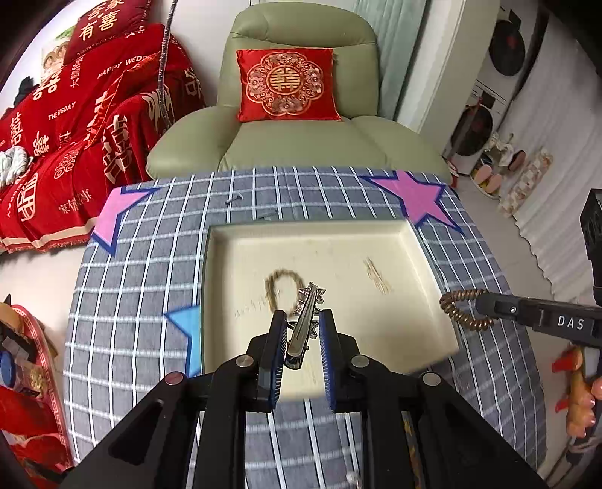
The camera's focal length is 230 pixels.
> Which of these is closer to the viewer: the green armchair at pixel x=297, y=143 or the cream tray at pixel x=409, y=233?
The cream tray
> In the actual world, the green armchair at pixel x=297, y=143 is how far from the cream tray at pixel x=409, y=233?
Around 49.8 cm
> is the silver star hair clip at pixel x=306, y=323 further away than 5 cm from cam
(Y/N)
Y
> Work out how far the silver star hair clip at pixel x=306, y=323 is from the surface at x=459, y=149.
Around 193.5 cm
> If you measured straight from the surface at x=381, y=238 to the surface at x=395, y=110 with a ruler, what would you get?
Around 114.1 cm
